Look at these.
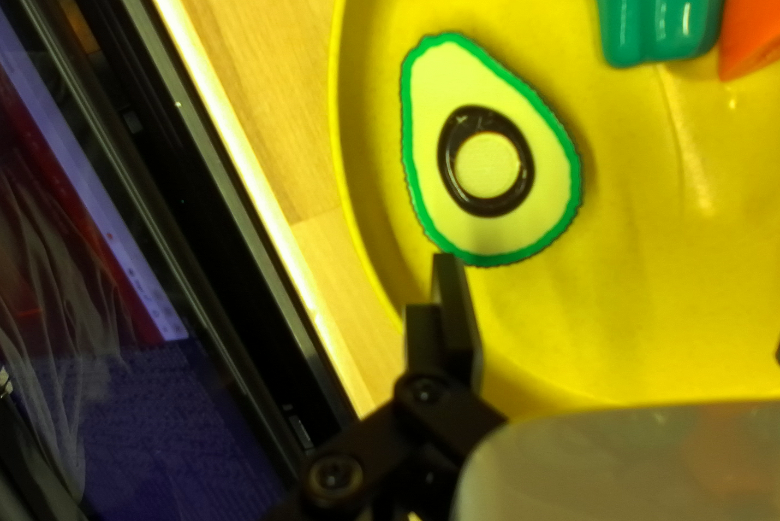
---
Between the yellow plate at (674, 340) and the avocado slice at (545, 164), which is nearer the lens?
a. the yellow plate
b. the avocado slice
b
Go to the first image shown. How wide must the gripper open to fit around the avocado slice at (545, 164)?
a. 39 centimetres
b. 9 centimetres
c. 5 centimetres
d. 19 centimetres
c
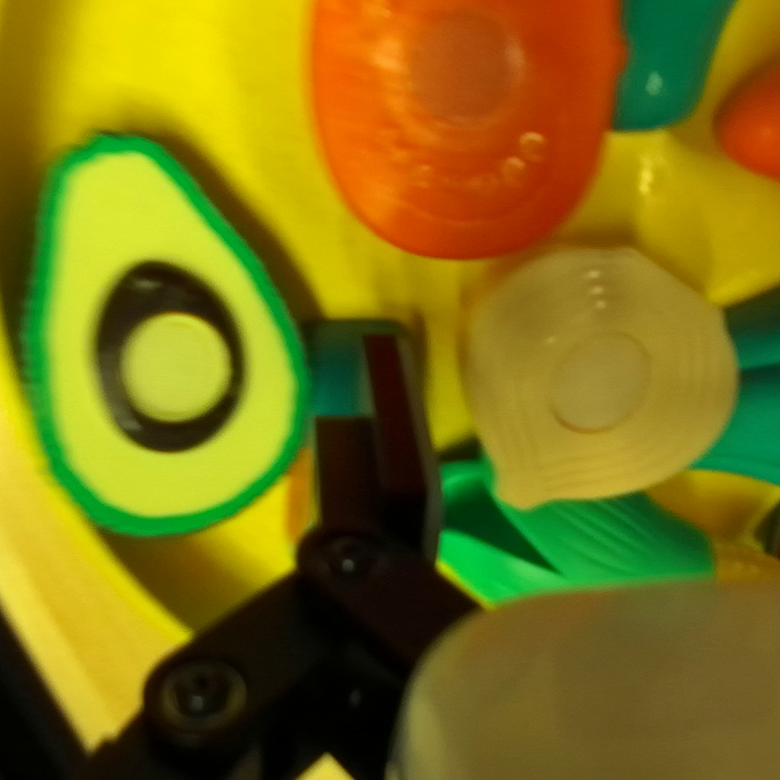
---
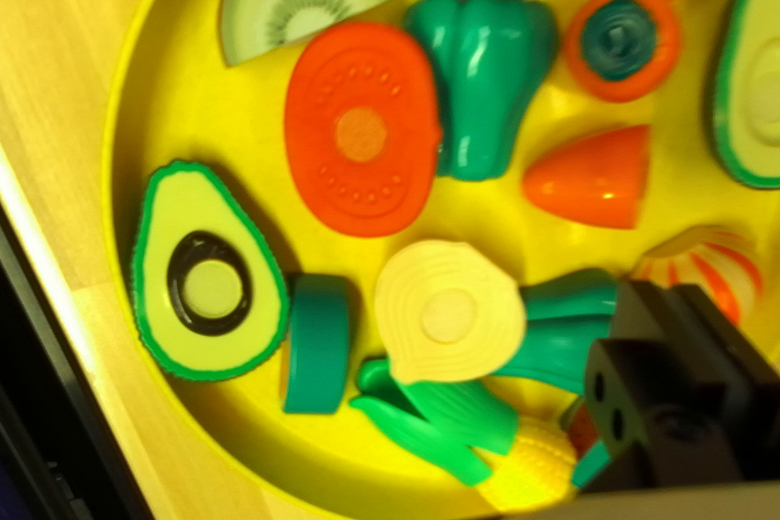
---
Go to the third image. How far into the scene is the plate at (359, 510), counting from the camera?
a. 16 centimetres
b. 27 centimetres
b
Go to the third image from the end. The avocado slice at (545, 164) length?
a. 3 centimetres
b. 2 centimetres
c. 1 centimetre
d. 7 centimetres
d
